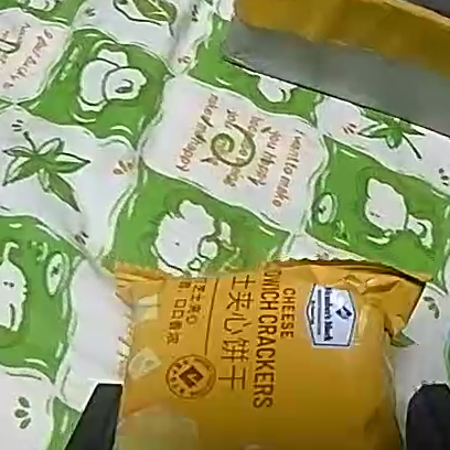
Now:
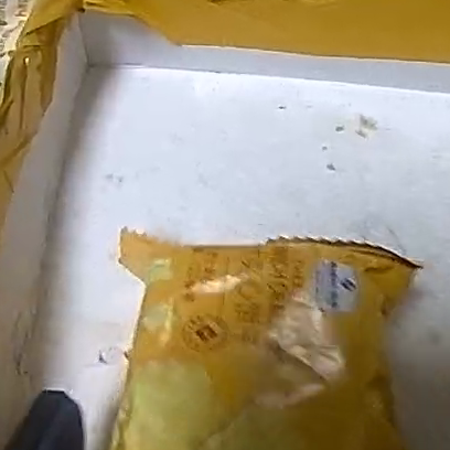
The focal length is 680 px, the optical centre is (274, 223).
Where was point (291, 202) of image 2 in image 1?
out of view
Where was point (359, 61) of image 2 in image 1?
out of view
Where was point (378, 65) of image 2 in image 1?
out of view
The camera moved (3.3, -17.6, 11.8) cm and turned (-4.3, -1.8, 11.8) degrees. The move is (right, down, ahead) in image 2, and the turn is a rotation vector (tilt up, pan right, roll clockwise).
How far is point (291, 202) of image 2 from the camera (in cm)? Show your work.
Same point in image 1: out of view, so can't triangulate
Depth by eye ≈ 17.8 cm
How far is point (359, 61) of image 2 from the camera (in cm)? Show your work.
Same point in image 1: out of view, so can't triangulate
Depth by eye ≈ 19.5 cm
